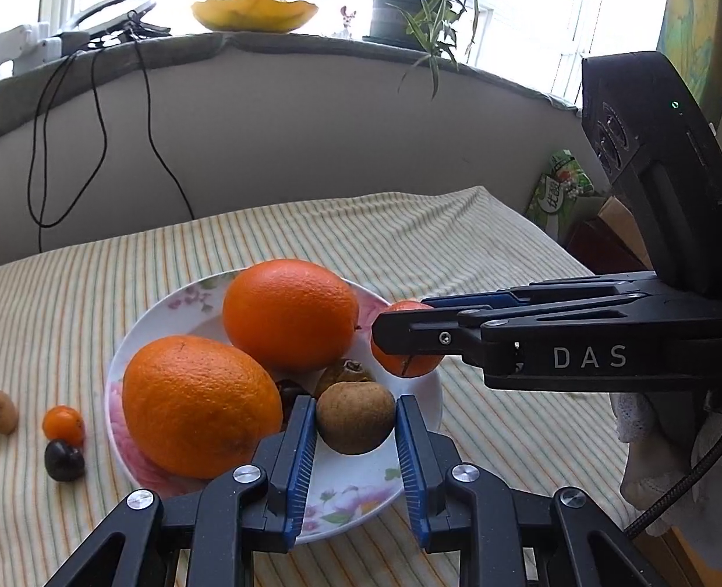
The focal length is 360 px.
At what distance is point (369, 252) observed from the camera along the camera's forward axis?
329mm

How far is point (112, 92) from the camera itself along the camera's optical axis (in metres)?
0.296

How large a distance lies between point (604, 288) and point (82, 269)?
0.370 metres

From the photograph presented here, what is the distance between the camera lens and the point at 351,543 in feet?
0.443

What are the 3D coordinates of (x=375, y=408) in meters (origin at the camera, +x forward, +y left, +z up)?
(0.105, -0.004, -0.035)

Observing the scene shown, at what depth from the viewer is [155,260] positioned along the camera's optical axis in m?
0.274

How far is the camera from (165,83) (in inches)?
12.98

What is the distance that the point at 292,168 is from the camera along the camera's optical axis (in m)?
0.495

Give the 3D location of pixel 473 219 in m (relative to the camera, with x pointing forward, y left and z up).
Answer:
(0.420, -0.139, 0.092)

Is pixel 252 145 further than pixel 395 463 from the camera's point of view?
Yes

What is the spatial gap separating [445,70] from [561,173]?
0.407m

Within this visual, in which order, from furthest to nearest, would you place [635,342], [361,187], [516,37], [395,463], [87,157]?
[516,37] → [361,187] → [87,157] → [395,463] → [635,342]

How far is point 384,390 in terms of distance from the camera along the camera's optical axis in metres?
0.112

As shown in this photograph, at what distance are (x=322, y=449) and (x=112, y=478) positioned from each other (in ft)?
0.378

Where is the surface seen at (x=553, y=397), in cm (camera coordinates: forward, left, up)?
(22.4, -13.9, -7.3)

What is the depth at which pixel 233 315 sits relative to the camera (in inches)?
6.93

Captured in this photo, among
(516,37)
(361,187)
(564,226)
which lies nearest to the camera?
(361,187)

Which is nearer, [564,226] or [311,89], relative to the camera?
[311,89]

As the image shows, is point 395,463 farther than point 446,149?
No

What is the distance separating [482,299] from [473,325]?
0.052 m

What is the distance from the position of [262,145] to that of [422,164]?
28.5 cm

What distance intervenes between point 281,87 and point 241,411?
433 mm

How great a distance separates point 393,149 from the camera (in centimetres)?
55.3
